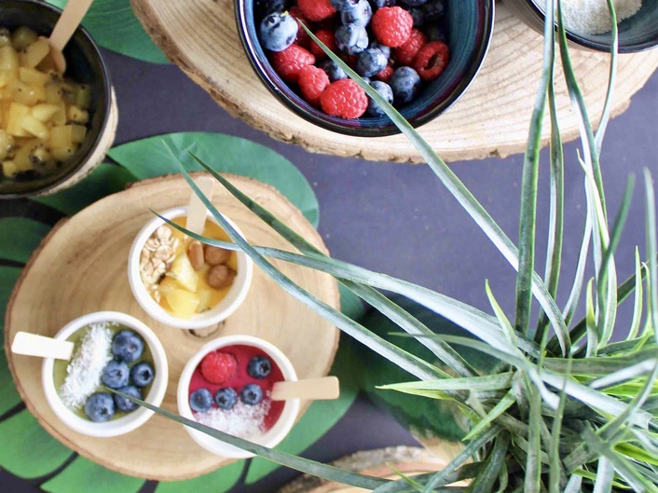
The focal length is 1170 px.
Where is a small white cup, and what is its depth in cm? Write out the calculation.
Pixel: (126, 417)
Opposite edges: (77, 431), (143, 322)
Apparent size = √((143 − 77)² + (431 − 322)²) = 127 px
True size ≈ 7.2 cm
Depth = focal length × true size / apparent size = 1170 × 7.2 / 127 = 66.3 cm
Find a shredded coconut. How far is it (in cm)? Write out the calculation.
Pixel: (87, 364)
Opposite edges: (69, 407), (104, 322)
Apparent size = √((104 − 69)² + (407 − 322)²) = 92 px
True size ≈ 5.3 cm
Depth = focal length × true size / apparent size = 1170 × 5.3 / 92 = 67.4 cm
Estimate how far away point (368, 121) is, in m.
0.581
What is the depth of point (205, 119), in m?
0.814
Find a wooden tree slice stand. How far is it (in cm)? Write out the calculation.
Pixel: (104, 285)
Opposite edges: (6, 349), (328, 277)
Apparent size = √((328 − 6)² + (349 − 277)²) = 330 px
True size ≈ 19.9 cm
Depth = focal length × true size / apparent size = 1170 × 19.9 / 330 = 70.6 cm
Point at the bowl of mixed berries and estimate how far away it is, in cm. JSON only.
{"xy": [363, 3], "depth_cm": 59.7}
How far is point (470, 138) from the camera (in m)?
0.626
